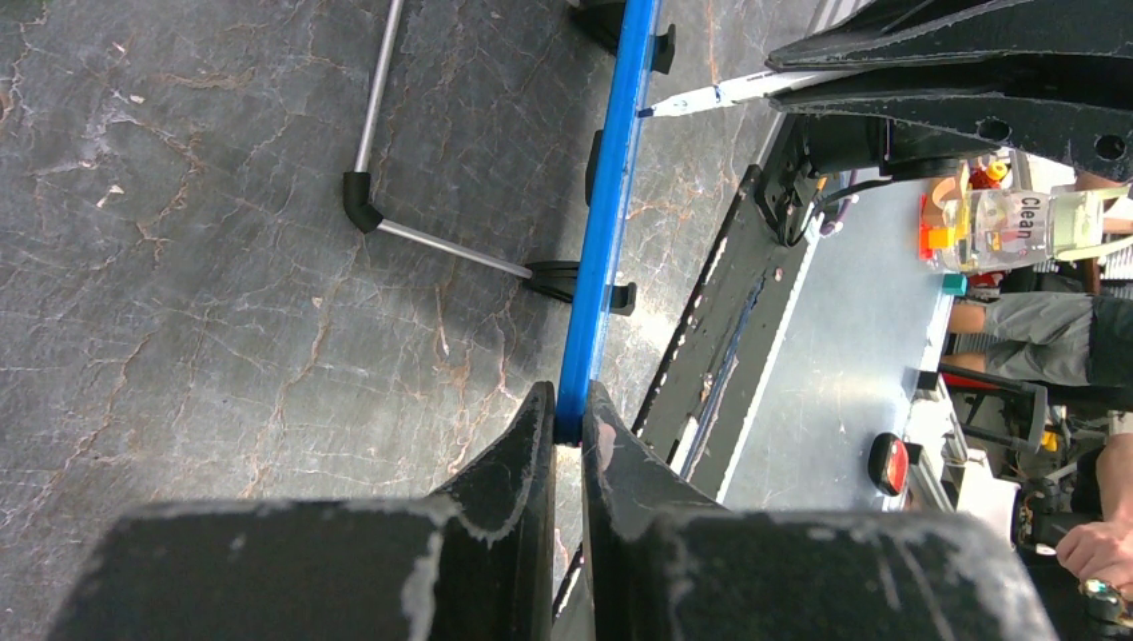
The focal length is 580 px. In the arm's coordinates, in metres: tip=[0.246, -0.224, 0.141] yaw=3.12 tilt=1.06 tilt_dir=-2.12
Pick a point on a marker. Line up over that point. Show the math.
Marker: pixel (756, 86)
Spot straight below the gripper: (360, 360)
Offset right in the picture ≈ 0.111 m
Offset up in the picture ≈ 0.110 m
Picture right, in the arm's axes = (cos(yaw), sin(yaw)) = (cos(3.12), sin(3.12)) = (-1.000, 0.022)
Picture up, in the arm's axes = (-sin(yaw), cos(yaw)) = (-0.022, -1.000)
Move = offset right * picture right + offset up * picture up = 0.111 * (-1.000, 0.022) + 0.110 * (-0.022, -1.000) = (-0.113, -0.108) m
New position = tip + move = (0.246, -0.224) + (-0.113, -0.108) = (0.133, -0.332) m
Length of the move = sqrt((-0.113)^2 + (-0.108)^2) = 0.156 m
Already lined up (within 0.02 m)? 0.156 >= 0.02, so no
